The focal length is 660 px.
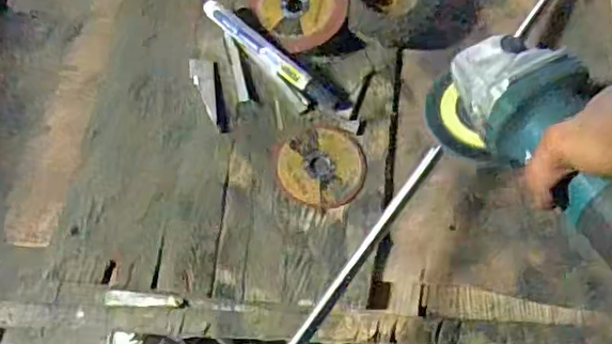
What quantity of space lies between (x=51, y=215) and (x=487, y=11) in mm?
409

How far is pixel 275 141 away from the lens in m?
0.54

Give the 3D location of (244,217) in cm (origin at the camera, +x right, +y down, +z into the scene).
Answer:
(-4.8, 3.5, 51.6)

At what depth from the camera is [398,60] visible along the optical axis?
57.6 centimetres

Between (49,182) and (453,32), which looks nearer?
(49,182)

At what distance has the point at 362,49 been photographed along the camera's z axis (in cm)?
56.7

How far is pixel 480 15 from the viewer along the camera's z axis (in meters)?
0.59

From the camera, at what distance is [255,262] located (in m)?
0.50

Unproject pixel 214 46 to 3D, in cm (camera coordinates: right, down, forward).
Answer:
(-7.7, -10.6, 56.5)

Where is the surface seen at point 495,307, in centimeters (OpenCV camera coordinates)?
(14.4, 10.3, 49.7)

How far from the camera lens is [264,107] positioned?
0.55 metres

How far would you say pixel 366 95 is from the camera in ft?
1.83

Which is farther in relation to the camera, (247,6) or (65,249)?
(247,6)

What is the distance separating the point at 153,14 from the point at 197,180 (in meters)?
0.16

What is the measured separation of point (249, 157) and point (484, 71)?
7.73 inches

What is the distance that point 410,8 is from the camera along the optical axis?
57.9 cm

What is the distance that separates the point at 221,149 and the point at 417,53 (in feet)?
0.63

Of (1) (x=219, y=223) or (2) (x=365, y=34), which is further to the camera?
(2) (x=365, y=34)

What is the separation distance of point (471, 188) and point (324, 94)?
5.65 inches

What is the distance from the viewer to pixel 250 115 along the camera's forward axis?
54.2 centimetres

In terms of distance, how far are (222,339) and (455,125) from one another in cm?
23.9
